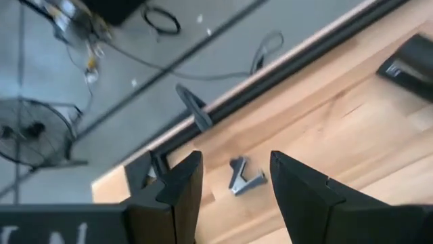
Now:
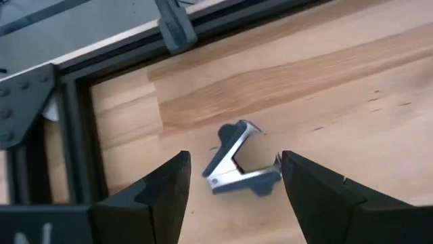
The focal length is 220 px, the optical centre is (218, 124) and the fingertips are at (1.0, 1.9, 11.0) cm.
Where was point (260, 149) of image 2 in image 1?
[253, 169]
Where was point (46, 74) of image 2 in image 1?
[146, 155]
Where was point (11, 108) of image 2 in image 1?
[133, 175]
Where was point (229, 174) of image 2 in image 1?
[240, 184]
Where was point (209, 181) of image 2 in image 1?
[232, 190]
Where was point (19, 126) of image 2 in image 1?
[138, 183]
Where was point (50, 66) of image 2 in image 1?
[148, 151]
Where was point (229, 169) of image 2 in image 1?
[239, 181]
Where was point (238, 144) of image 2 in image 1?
[241, 168]
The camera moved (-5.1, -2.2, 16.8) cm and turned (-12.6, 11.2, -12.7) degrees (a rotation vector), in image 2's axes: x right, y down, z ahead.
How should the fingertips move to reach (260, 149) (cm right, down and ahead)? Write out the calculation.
Same point in image 1: (253, 169)
Lens distortion: small
With the camera's turn undone = (253, 169) rotated by (12.6, -11.2, 12.7) degrees = (204, 122)
Shift in x = 204 - 260 = -56 px
Pixels from centre = 204 - 218 = -14 px
Depth = (focal length × move right - pixels from centre × move ahead) / shift = (220 × (-5.1) - (-14) × 16.8) / (-56) = (-1122 - (-235.2)) / (-56) = -886.8 / (-56) = 15.8 cm
Right of the camera = (x - centre x) × depth / focal length = (260 - 218) × 15.8 / 220 = 3.0 cm
Down from the camera = (y - centre y) × depth / focal length = (149 - 124) × 15.8 / 220 = 1.8 cm
Offset = (right, down, depth) - fingertips = (3.0, 1.8, 15.8) - (1.0, 1.9, 11.0) = (2.0, -0.1, 4.8) cm
Would the fingertips close on that exact spot? no
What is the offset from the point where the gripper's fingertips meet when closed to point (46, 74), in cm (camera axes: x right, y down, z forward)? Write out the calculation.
Same point in image 1: (146, 155)
Lens distortion: small
With the camera's turn undone = (146, 155) rotated by (12.6, -11.2, 12.7) degrees = (94, 84)
Shift in x = 94 - 46 = 48 px
Pixels from centre = 94 - 218 = -124 px
Depth = (focal length × move right - pixels from centre × move ahead) / shift = (220 × (-5.1) - (-124) × 16.8) / 48 = (-1122 - (-2083.2)) / 48 = 961.2 / 48 = 20.0 cm
Right of the camera ≈ -15.9 cm
Down from the camera ≈ -4.6 cm
Offset = (right, down, depth) - fingertips = (-15.9, -4.6, 20.0) - (1.0, 1.9, 11.0) = (-16.9, -6.5, 9.0) cm
Would the fingertips close on that exact spot? no
